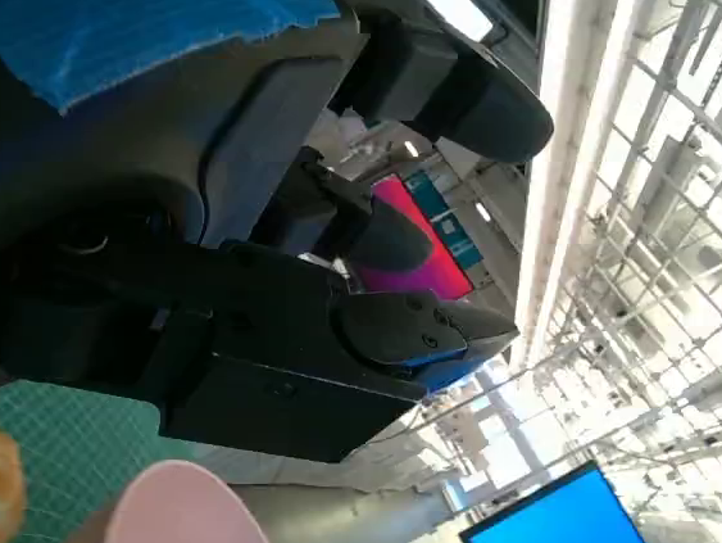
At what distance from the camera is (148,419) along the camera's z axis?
46.3cm

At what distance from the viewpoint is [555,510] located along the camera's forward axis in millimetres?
1024

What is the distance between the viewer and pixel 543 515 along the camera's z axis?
40.30 inches

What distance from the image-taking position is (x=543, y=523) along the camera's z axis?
1022 mm

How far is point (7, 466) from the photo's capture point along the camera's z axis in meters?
0.233

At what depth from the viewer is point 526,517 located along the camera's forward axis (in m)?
1.026

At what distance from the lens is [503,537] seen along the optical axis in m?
1.024

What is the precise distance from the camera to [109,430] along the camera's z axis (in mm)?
400

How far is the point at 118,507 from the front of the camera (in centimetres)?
22.1
